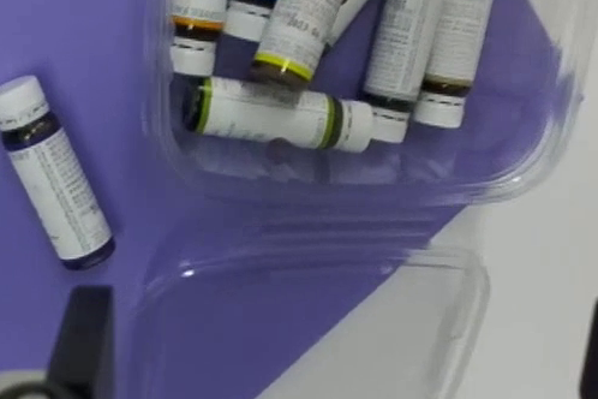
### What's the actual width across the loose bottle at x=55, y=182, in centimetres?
2.4

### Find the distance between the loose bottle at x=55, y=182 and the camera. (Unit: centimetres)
34.0

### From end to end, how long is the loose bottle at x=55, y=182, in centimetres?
7.7

